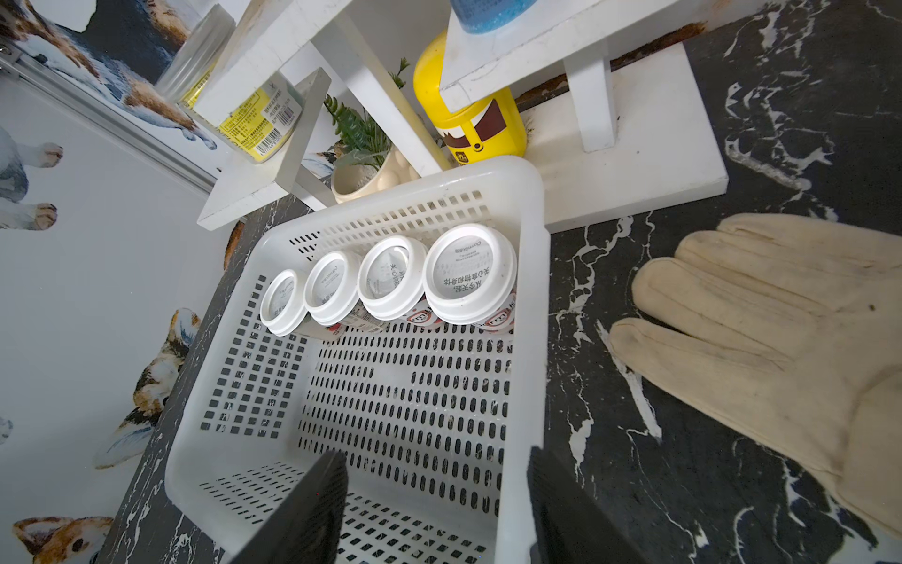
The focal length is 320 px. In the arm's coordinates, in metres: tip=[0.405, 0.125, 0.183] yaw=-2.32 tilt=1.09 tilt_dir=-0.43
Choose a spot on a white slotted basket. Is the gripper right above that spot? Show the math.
White slotted basket: at (427, 404)
Going straight down, the gripper lands at: (511, 473)
Offset right in the picture ≈ -0.109 m
Offset up in the picture ≈ 0.056 m
Picture right, in the arm's axes = (cos(yaw), sin(yaw)) = (cos(-2.32), sin(-2.32)) = (-0.681, -0.732)
Picture up, in the arm's axes = (-sin(yaw), cos(yaw)) = (0.732, -0.681)
Move = offset right × picture right + offset up × picture up = -0.109 × (-0.681, -0.732) + 0.056 × (0.732, -0.681) = (0.115, 0.042) m
New position = tip + move = (0.405, 0.125) + (0.115, 0.042) = (0.520, 0.167) m
Length of the move = √(0.115² + 0.042²) = 0.122 m
Lined up (within 0.02 m)? 0.122 ≥ 0.02, so no
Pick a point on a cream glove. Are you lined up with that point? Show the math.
Cream glove: at (778, 292)
Going straight down, the gripper lands at: (511, 473)
Offset right in the picture ≈ 0.145 m
Offset up in the picture ≈ 0.090 m
Picture right, in the arm's axes = (cos(yaw), sin(yaw)) = (cos(-2.32), sin(-2.32)) = (-0.681, -0.732)
Picture up, in the arm's axes = (-sin(yaw), cos(yaw)) = (0.732, -0.681)
Move = offset right × picture right + offset up × picture up = 0.145 × (-0.681, -0.732) + 0.090 × (0.732, -0.681) = (-0.033, -0.167) m
New position = tip + move = (0.405, 0.125) + (-0.033, -0.167) = (0.372, -0.042) m
Length of the move = √((-0.033)² + (-0.167)²) = 0.170 m
Lined up (within 0.02 m)? 0.170 ≥ 0.02, so no
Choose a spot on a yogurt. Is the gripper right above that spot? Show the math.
Yogurt: at (471, 259)
Going straight down, the gripper lands at: (511, 473)
Offset right in the picture ≈ -0.024 m
Offset up in the picture ≈ 0.131 m
Picture right, in the arm's axes = (cos(yaw), sin(yaw)) = (cos(-2.32), sin(-2.32)) = (-0.681, -0.732)
Picture up, in the arm's axes = (-sin(yaw), cos(yaw)) = (0.732, -0.681)
Move = offset right × picture right + offset up × picture up = -0.024 × (-0.681, -0.732) + 0.131 × (0.732, -0.681) = (0.112, -0.072) m
New position = tip + move = (0.405, 0.125) + (0.112, -0.072) = (0.517, 0.053) m
Length of the move = √(0.112² + (-0.072)²) = 0.133 m
Lined up (within 0.02 m)? 0.133 ≥ 0.02, so no
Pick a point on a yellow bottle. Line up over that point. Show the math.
Yellow bottle: at (484, 132)
Going straight down, the gripper lands at: (511, 473)
Offset right in the picture ≈ -0.002 m
Offset up in the picture ≈ 0.251 m
Picture right, in the arm's axes = (cos(yaw), sin(yaw)) = (cos(-2.32), sin(-2.32)) = (-0.681, -0.732)
Picture up, in the arm's axes = (-sin(yaw), cos(yaw)) = (0.732, -0.681)
Move = offset right × picture right + offset up × picture up = -0.002 × (-0.681, -0.732) + 0.251 × (0.732, -0.681) = (0.185, -0.169) m
New position = tip + move = (0.405, 0.125) + (0.185, -0.169) = (0.590, -0.044) m
Length of the move = √(0.185² + (-0.169)²) = 0.251 m
Lined up before moving (within 0.02 m)? 0.251 ≥ 0.02, so no
